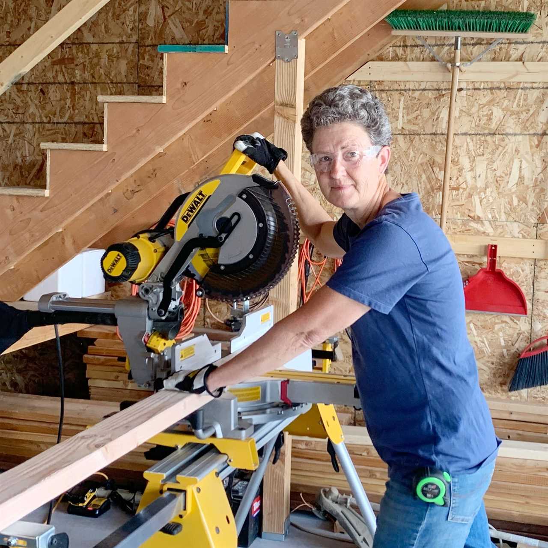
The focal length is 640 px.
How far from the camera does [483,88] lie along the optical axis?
4.07m

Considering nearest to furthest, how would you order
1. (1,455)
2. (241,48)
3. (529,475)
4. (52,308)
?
(52,308) → (241,48) → (529,475) → (1,455)

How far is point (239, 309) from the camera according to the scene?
2336 mm

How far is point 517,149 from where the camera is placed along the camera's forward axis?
4.05 metres

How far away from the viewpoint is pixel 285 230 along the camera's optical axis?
1.89 meters

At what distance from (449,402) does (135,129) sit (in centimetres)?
196

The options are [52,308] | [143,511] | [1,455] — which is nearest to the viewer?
[143,511]

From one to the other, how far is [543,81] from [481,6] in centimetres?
61

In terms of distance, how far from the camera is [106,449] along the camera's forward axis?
136 cm

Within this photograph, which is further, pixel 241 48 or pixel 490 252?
pixel 490 252

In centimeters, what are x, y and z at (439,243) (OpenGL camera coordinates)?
(42, 8, -160)

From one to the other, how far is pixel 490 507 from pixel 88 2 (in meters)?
3.15

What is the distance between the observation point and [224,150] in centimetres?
425

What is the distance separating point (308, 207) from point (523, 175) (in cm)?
230

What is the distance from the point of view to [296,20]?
8.96ft

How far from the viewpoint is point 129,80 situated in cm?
450

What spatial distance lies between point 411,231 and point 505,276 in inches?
111

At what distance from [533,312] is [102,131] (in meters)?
3.21

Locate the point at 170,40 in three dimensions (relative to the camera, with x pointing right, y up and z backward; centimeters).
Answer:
(-72, 162, -441)

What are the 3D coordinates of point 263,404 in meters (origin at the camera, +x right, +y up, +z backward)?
(-0.03, -0.42, -2.04)

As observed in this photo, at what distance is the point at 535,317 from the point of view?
414cm

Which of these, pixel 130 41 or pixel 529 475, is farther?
pixel 130 41

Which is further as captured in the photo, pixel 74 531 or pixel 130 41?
pixel 130 41
